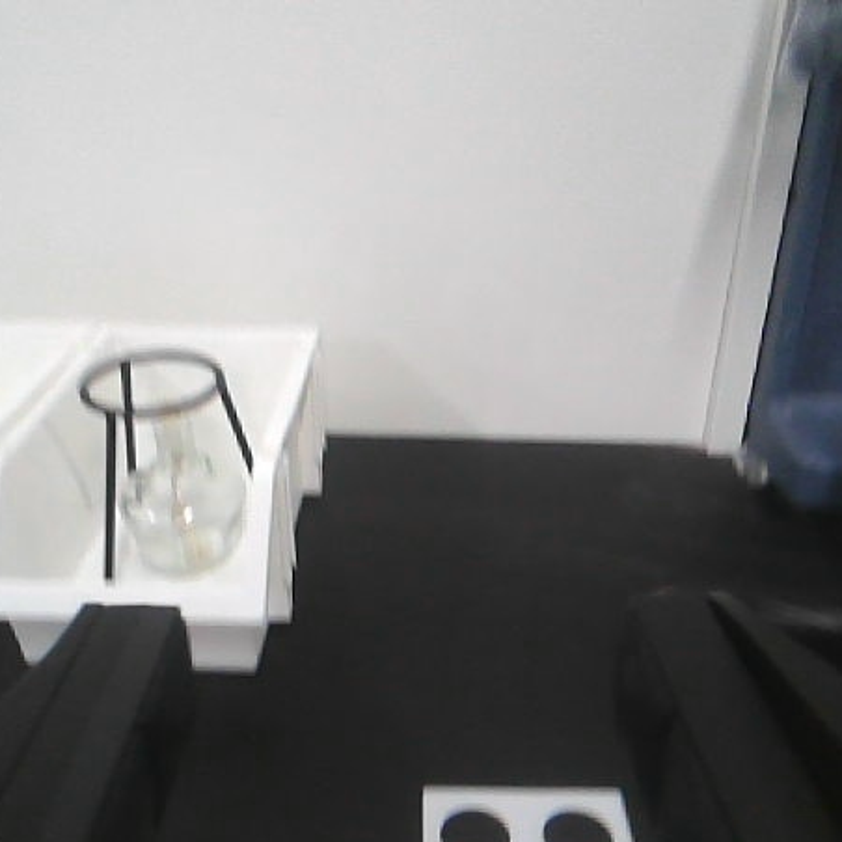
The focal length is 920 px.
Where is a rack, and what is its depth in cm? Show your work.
Pixel: (526, 835)
Opposite edges: (421, 840), (632, 840)
Apparent size = 632 - 421 = 211 px
True size ~ 6.9 cm
Depth = focal length * true size / apparent size = 920 * 6.9 / 211 = 30.1 cm
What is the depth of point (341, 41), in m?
0.608
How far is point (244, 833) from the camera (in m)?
0.417
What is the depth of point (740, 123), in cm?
61.2
